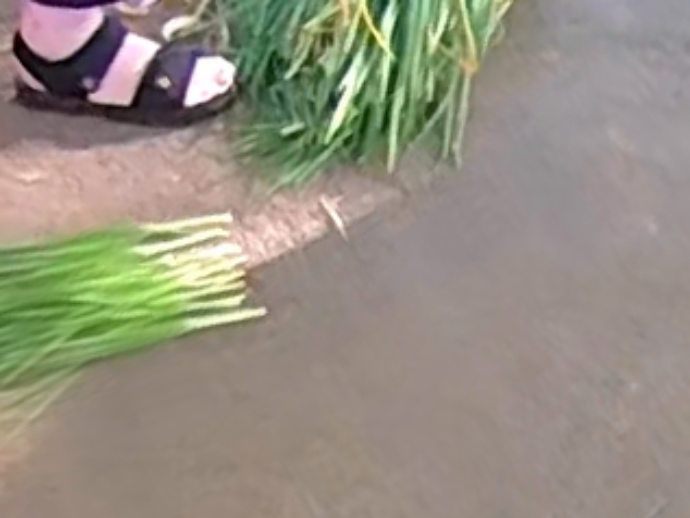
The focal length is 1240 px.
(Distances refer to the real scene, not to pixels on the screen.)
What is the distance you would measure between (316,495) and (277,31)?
56.8 centimetres

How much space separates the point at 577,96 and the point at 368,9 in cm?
24.7

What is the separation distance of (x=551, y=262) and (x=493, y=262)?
5.9cm

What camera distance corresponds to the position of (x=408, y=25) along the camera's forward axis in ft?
4.506

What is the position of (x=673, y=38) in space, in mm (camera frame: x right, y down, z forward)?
(384, -258, 1428)

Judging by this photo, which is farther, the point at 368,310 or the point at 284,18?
the point at 284,18

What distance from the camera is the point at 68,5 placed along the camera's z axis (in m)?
1.287

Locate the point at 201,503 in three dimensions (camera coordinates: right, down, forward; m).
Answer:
(-0.115, 0.199, 1.022)

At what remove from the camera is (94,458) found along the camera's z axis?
1051mm

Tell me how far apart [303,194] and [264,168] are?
0.053 metres

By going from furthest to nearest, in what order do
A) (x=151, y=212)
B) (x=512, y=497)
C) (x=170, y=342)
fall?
(x=151, y=212) > (x=170, y=342) > (x=512, y=497)

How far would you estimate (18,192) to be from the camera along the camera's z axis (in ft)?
4.239

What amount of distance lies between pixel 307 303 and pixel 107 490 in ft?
0.830

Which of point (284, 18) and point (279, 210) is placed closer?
point (279, 210)

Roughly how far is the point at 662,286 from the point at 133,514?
0.536 m

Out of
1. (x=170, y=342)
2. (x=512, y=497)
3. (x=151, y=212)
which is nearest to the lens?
(x=512, y=497)

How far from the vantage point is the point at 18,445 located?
1081mm

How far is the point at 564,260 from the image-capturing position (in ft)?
3.981

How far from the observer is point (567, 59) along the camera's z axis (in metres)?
1.403

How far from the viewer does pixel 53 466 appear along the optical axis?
1053mm

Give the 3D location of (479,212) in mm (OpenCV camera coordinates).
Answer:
(138, -47, 1254)

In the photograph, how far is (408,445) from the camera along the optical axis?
1.071m
